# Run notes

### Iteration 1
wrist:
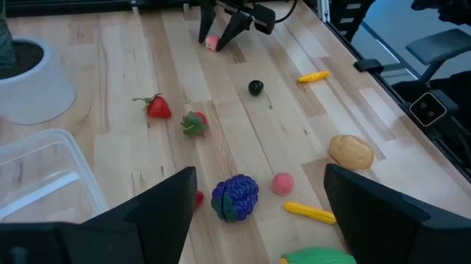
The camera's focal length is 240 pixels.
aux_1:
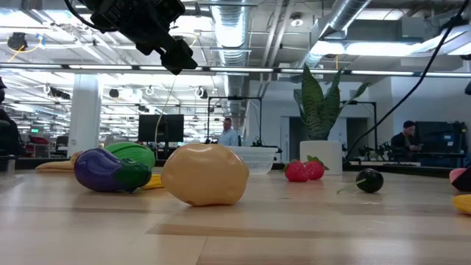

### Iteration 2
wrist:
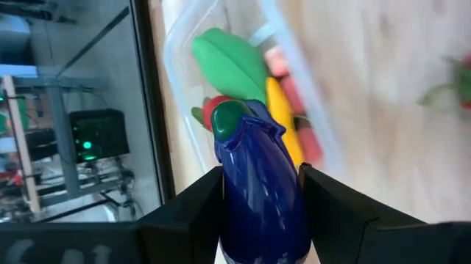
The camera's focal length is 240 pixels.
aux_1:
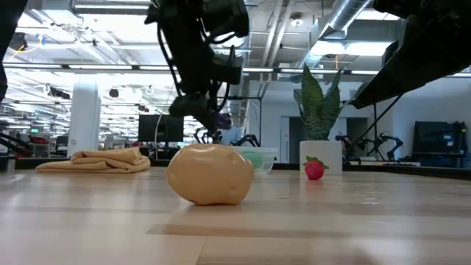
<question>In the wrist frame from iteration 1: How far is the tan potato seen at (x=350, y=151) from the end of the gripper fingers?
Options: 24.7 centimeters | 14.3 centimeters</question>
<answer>24.7 centimeters</answer>
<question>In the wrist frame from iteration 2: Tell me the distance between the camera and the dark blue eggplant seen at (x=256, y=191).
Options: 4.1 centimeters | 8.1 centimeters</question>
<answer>8.1 centimeters</answer>
